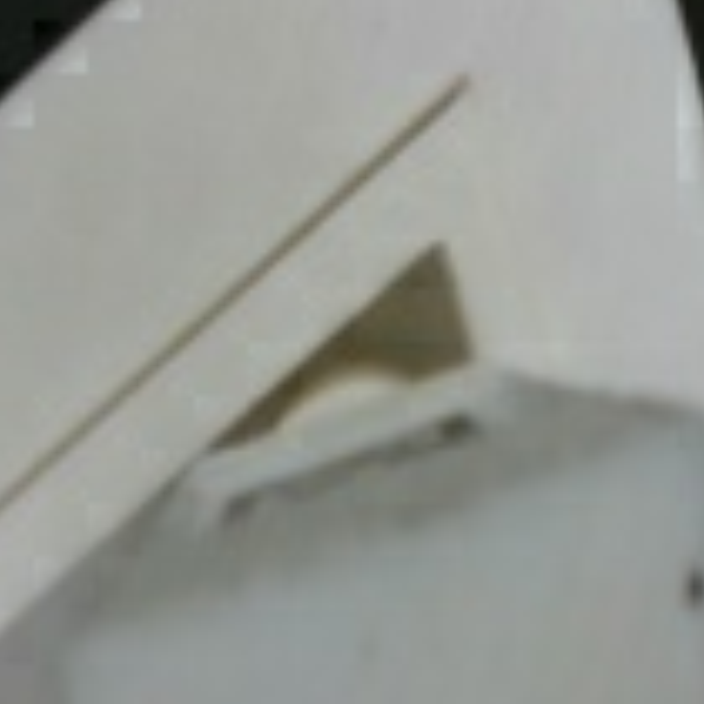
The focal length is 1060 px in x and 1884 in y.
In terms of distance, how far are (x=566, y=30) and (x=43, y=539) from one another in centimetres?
6.3

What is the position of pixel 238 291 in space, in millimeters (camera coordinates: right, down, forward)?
(-12, -4, 113)

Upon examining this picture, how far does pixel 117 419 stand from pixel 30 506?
0.036 ft

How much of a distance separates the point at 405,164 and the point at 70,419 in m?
0.04

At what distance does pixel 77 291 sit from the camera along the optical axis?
114 millimetres

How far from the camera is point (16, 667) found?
140 millimetres

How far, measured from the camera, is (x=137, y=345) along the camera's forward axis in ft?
0.37

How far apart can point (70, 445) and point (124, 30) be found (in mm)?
25

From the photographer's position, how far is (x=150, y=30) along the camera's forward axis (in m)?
0.11

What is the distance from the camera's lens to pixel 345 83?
0.365 feet

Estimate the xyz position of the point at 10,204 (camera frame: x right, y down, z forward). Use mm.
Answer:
(-36, -9, 114)

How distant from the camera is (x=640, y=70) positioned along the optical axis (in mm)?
108

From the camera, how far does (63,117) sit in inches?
4.46

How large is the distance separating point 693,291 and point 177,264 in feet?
0.18

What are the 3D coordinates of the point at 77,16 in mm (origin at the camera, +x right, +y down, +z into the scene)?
(-35, -24, 139)

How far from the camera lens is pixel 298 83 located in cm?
11.2

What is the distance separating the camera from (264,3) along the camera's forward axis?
0.11 m

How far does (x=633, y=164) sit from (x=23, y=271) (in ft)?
0.21
